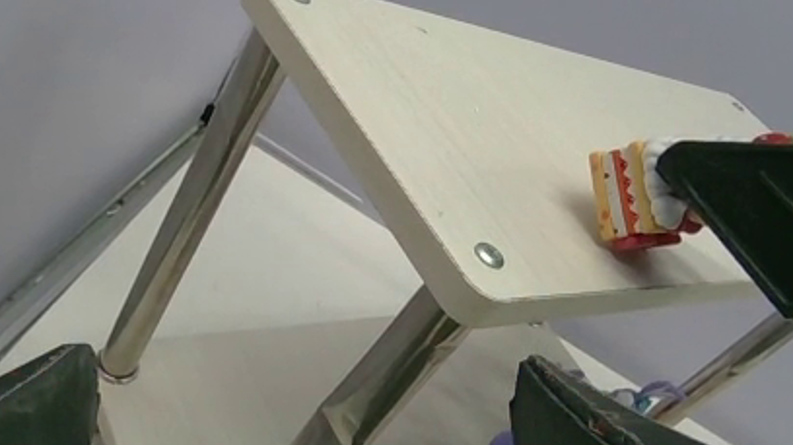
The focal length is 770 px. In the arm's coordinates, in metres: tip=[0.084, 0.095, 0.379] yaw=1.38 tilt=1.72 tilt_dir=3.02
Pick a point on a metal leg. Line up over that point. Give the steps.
Metal leg: at (420, 339)
Spot straight below the gripper: below the picture
Gap right in the picture ~ 0.073 m
Gap up in the picture ~ 0.095 m
Picture right, in the arm's axes = (cos(yaw), sin(yaw)) = (cos(1.38), sin(1.38)) = (0.190, 0.982)
Picture up, in the arm's axes = (-sin(yaw), cos(yaw)) = (-0.982, 0.190)
Move = gap right * picture right + gap up * picture up = 0.073 * (0.190, 0.982) + 0.095 * (-0.982, 0.190) = (-0.079, 0.090) m
Goal = tip + move = (0.084, 0.095) + (-0.079, 0.090) = (0.005, 0.185) m
Distance to move = sqrt((-0.079)**2 + 0.090**2) = 0.120 m
Lined up before the move (within 0.02 m)? 0.120 >= 0.02, so no
